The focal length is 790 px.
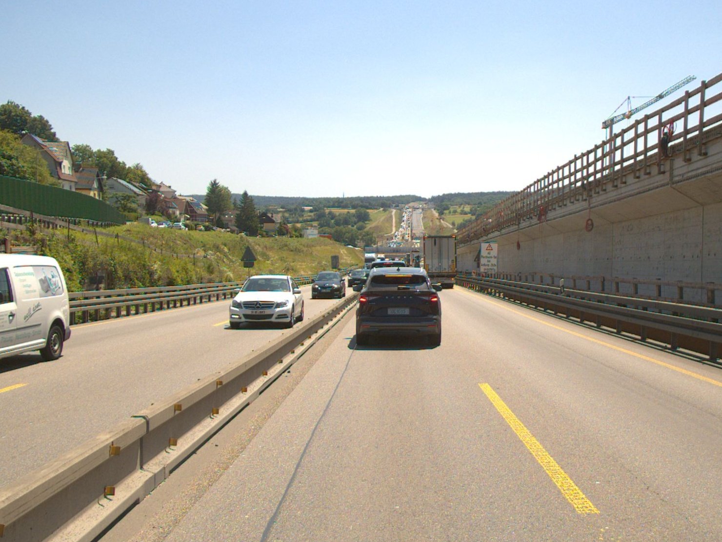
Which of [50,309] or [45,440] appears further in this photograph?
[50,309]

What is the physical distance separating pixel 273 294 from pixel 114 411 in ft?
46.5

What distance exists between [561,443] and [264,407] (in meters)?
3.59

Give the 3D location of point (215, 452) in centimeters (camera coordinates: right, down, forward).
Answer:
(-124, 148, 680)

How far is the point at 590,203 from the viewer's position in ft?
107

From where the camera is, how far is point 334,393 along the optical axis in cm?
1000

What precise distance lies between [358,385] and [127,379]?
3.50 m

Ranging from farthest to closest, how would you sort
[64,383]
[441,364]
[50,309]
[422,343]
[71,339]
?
[422,343] → [71,339] → [50,309] → [441,364] → [64,383]

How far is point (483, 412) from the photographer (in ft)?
28.0

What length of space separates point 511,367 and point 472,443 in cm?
557

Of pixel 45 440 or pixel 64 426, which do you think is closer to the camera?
pixel 45 440

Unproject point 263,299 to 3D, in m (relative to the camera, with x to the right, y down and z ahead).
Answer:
(-2.79, 0.78, 22.78)

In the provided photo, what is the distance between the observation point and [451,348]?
1551 centimetres

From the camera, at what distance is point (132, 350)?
52.0ft

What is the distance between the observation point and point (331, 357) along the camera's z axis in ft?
46.8

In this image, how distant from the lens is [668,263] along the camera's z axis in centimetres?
2615

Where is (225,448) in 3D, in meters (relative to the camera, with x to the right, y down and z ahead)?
(-1.26, 1.58, 7.45)

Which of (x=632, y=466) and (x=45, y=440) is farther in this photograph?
(x=45, y=440)

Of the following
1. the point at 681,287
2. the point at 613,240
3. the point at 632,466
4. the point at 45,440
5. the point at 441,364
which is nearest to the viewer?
the point at 632,466

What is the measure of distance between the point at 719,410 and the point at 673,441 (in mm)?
1969

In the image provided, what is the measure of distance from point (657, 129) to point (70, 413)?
19.9 metres

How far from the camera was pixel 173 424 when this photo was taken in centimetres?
646

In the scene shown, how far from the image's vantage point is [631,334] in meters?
19.0
